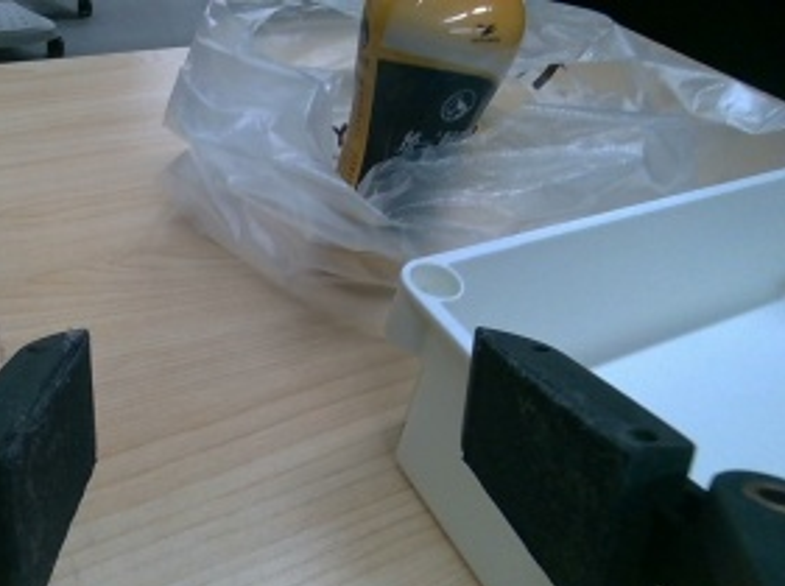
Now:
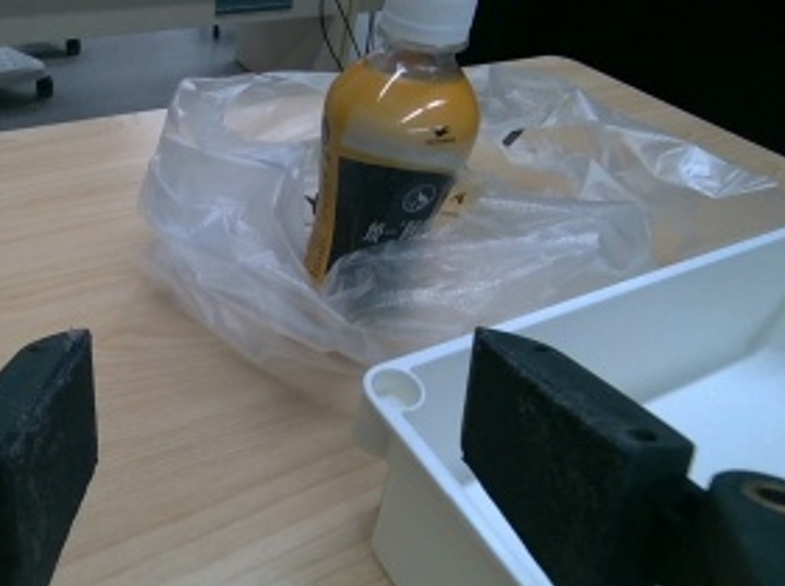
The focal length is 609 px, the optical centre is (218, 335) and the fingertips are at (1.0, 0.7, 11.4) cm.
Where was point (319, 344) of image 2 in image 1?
[354, 244]
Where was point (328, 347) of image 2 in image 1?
[363, 246]
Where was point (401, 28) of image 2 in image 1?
out of view
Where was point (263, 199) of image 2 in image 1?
[296, 109]
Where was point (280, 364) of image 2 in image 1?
[308, 279]
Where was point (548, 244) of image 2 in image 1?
[592, 152]
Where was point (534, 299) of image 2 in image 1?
[575, 207]
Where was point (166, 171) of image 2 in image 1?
[197, 80]
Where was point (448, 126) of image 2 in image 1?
[493, 25]
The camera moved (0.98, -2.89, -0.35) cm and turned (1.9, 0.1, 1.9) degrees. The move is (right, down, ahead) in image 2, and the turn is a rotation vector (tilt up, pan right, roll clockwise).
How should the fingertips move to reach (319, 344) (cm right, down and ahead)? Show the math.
In image 1: (354, 244)
Lens distortion: small
Corrected for the turn = (354, 244) rotated by (-1.9, -0.1, -1.9) degrees = (350, 260)
Shift in y = 260 - 344 = -84 px
Pixels from centre = 260 - 335 = -75 px
Depth = (focal length * move down - pixels from centre * move ahead) / shift = (609 * (-2.89) - (-75) * (-0.35)) / (-84) = (-1760.01 - 26.25) / (-84) = -1786.26 / (-84) = 21.3 cm
Right of the camera = (x - centre x) * depth / focal length = (319 - 218) * 21.3 / 609 = 3.5 cm
Down from the camera = (y - centre y) * depth / focal length = (344 - 335) * 21.3 / 609 = 0.3 cm
Offset = (right, down, depth) - fingertips = (3.5, 0.3, 21.3) - (1.0, 0.7, 11.4) = (2.5, -0.4, 9.9) cm
Between the fingers? no
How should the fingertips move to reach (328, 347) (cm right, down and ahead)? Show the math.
In image 1: (363, 246)
Lens distortion: small
Corrected for the turn = (363, 246) rotated by (-1.9, -0.1, -1.9) degrees = (359, 262)
Shift in y = 262 - 347 = -85 px
Pixels from centre = 262 - 335 = -73 px
Depth = (focal length * move down - pixels from centre * move ahead) / shift = (609 * (-2.89) - (-73) * (-0.35)) / (-85) = (-1760.01 - 25.55) / (-85) = -1785.56 / (-85) = 21.0 cm
Right of the camera = (x - centre x) * depth / focal length = (328 - 218) * 21.0 / 609 = 3.8 cm
Down from the camera = (y - centre y) * depth / focal length = (347 - 335) * 21.0 / 609 = 0.4 cm
Offset = (right, down, depth) - fingertips = (3.8, 0.4, 21.0) - (1.0, 0.7, 11.4) = (2.8, -0.3, 9.6) cm
Between the fingers? no
